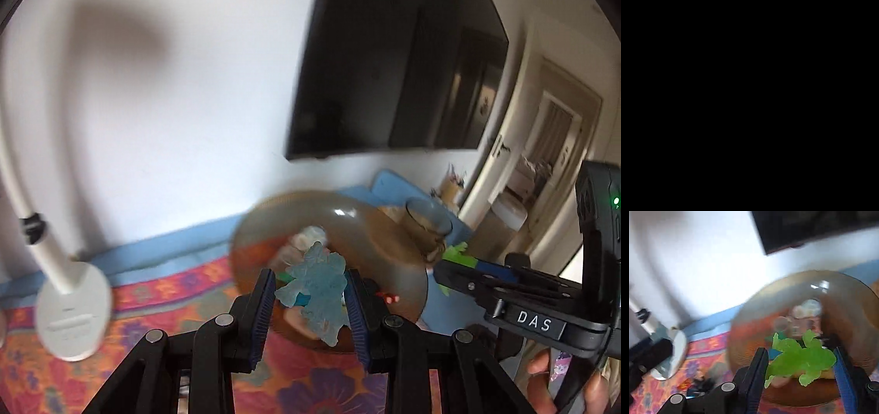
how far away is pixel (858, 330) from the camera in this shot
Roughly is fine. Don't use digits. Two hundred eighty-one millimetres.
Of pixel (826, 413) and pixel (689, 371), which sits deeper in the scene? Pixel (689, 371).
Which is closer to the camera if you compare pixel (758, 253) and pixel (746, 386)? Pixel (746, 386).
Pixel (703, 359) is how far from the camera? Roughly is fine. Don't use digits. Four hundred six millimetres.
Estimate how far from the lens pixel (808, 293) is. Roughly is fine. Don't use digits. Three hundred sixty-four millimetres.
